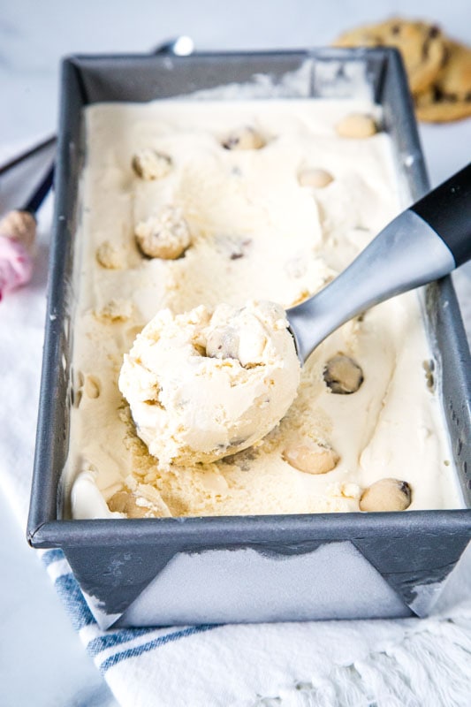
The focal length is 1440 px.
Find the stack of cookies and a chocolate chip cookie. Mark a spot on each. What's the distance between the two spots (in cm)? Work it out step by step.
Stack of cookies: at (424, 65), depth ≈ 63.7 cm
Chocolate chip cookie: at (409, 45), depth ≈ 63.9 cm
Offset in the image plane ≈ 1.1 cm
Depth offset = 63.9 − 63.7 = 0.2 cm
Distance = √(offset in the image plane² + depth offset²) = √(1.1² + 0.2²) = 1.1 cm
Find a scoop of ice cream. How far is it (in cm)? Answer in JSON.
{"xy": [210, 379], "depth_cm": 44.9}
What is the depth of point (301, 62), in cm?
57.1
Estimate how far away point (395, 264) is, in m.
0.48
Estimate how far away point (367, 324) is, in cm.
50.1
